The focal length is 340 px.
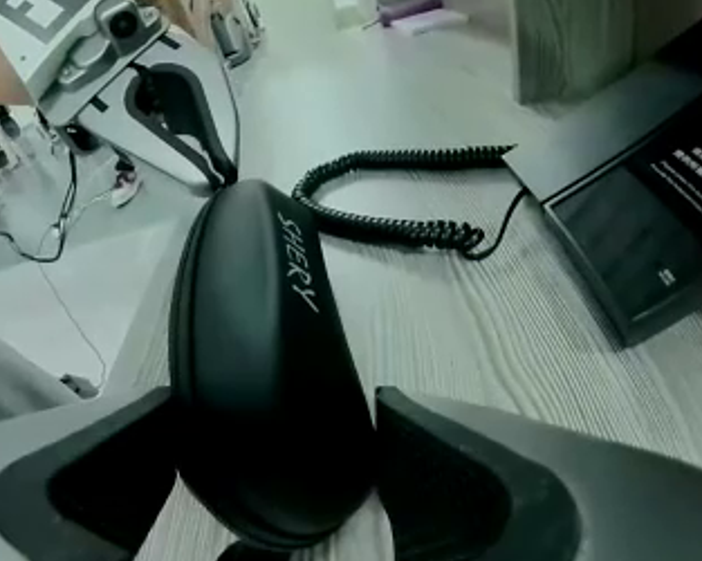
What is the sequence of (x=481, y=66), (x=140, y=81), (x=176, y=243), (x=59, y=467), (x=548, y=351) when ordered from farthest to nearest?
(x=481, y=66) → (x=176, y=243) → (x=140, y=81) → (x=548, y=351) → (x=59, y=467)

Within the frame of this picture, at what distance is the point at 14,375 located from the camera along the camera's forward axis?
0.33 meters

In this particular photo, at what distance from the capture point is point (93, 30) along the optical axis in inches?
5.14

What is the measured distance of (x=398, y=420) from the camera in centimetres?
10.0

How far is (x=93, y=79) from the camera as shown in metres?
0.14

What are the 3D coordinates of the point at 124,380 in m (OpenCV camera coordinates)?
(-0.125, 0.062, 0.166)

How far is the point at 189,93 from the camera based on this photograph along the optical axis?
17.5cm

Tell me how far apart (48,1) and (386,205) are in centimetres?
25.0

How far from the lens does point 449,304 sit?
0.16m

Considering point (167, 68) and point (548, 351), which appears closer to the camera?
point (548, 351)

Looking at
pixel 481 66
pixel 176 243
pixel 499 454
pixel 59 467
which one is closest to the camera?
pixel 59 467

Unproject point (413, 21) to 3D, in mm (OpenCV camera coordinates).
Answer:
(156, -530, 596)

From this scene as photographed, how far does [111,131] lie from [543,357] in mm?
250

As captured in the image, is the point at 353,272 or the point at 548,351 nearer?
the point at 548,351

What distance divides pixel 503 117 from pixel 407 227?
17.3 centimetres

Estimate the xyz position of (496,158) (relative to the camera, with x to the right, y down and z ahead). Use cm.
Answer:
(10.0, -7.8, 21.6)

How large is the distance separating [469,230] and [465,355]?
0.07 metres

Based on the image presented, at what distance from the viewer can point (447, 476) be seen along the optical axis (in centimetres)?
7.9

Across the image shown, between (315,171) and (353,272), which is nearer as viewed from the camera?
(353,272)

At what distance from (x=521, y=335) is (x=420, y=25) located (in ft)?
2.17

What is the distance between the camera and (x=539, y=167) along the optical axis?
16.9 cm

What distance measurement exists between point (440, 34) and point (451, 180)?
1.543 ft

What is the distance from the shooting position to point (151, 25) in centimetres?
15.2
